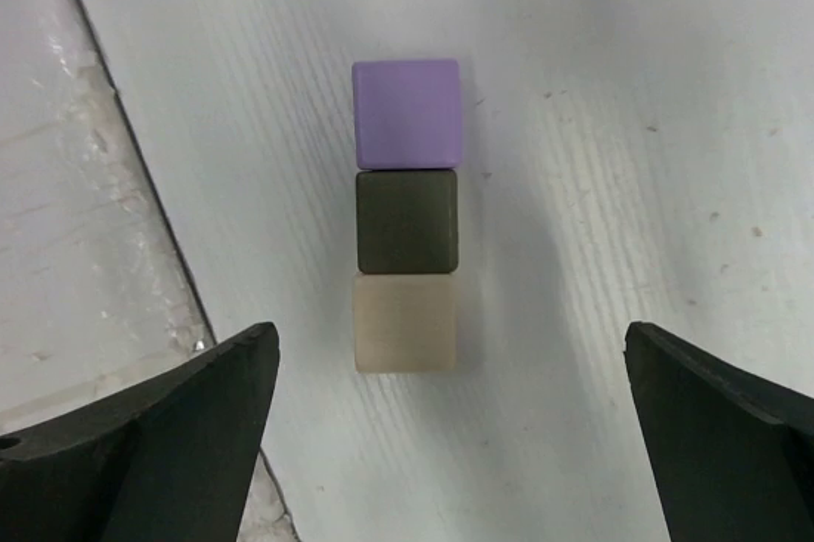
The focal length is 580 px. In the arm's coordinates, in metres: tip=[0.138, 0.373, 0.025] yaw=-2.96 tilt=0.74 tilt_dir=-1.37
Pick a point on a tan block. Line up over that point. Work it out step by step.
Tan block: pixel (405, 313)
Where the gripper would land: (457, 306)
Offset right in the image: about -0.015 m
Offset up in the image: about -0.002 m
Image right, in the arm's axes = (cos(yaw), sin(yaw)) = (cos(-2.96), sin(-2.96)) = (-0.984, -0.181)
Image up, in the arm's axes = (-sin(yaw), cos(yaw)) = (0.181, -0.984)
Move = offset right * image right + offset up * image up = -0.015 * (-0.984, -0.181) + (-0.002) * (0.181, -0.984) = (0.014, 0.005) m
Goal = tip + move = (0.138, 0.373) + (0.014, 0.005) = (0.152, 0.378) m
Length of the move = sqrt(0.014^2 + 0.005^2) = 0.015 m
Lined up before the move (within 0.02 m)? 0.015 < 0.02, so yes
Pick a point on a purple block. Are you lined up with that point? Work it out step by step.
Purple block: pixel (408, 102)
Where the gripper would land: (457, 306)
Offset right in the image: about -0.013 m
Offset up in the image: about 0.057 m
Image right, in the arm's axes = (cos(yaw), sin(yaw)) = (cos(-2.96), sin(-2.96)) = (-0.984, -0.181)
Image up, in the arm's axes = (-sin(yaw), cos(yaw)) = (0.181, -0.984)
Move = offset right * image right + offset up * image up = -0.013 * (-0.984, -0.181) + 0.057 * (0.181, -0.984) = (0.023, -0.054) m
Goal = tip + move = (0.138, 0.373) + (0.023, -0.054) = (0.161, 0.319) m
Length of the move = sqrt(0.023^2 + (-0.054)^2) = 0.059 m
Lined up (within 0.02 m)? 0.059 >= 0.02, so no
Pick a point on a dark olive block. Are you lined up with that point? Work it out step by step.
Dark olive block: pixel (408, 207)
Where the gripper would land: (457, 306)
Offset right in the image: about -0.013 m
Offset up in the image: about 0.029 m
Image right, in the arm's axes = (cos(yaw), sin(yaw)) = (cos(-2.96), sin(-2.96)) = (-0.984, -0.181)
Image up, in the arm's axes = (-sin(yaw), cos(yaw)) = (0.181, -0.984)
Move = offset right * image right + offset up * image up = -0.013 * (-0.984, -0.181) + 0.029 * (0.181, -0.984) = (0.018, -0.026) m
Goal = tip + move = (0.138, 0.373) + (0.018, -0.026) = (0.156, 0.347) m
Length of the move = sqrt(0.018^2 + (-0.026)^2) = 0.032 m
Lined up (within 0.02 m)? 0.032 >= 0.02, so no
